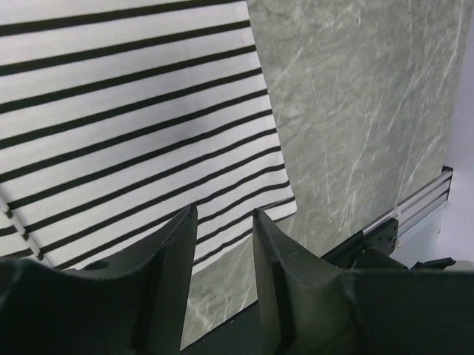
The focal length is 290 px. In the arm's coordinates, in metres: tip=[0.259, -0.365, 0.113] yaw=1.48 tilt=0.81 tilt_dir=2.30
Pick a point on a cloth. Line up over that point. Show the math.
Cloth: at (137, 117)
Going straight down, the gripper lands at: (156, 169)
Gap right in the picture ~ -0.012 m
Gap up in the picture ~ 0.040 m
Picture right, in the arm's axes = (cos(yaw), sin(yaw)) = (cos(1.48), sin(1.48)) = (0.091, 0.996)
Picture up, in the arm's axes = (-sin(yaw), cos(yaw)) = (-0.996, 0.091)
Move = gap right * picture right + gap up * picture up = -0.012 * (0.091, 0.996) + 0.040 * (-0.996, 0.091) = (-0.041, -0.008) m
New position = tip + move = (0.259, -0.365) + (-0.041, -0.008) = (0.218, -0.373) m
Distance to move = sqrt((-0.041)**2 + (-0.008)**2) = 0.042 m
Lined up before the move (within 0.02 m)? 0.042 >= 0.02, so no
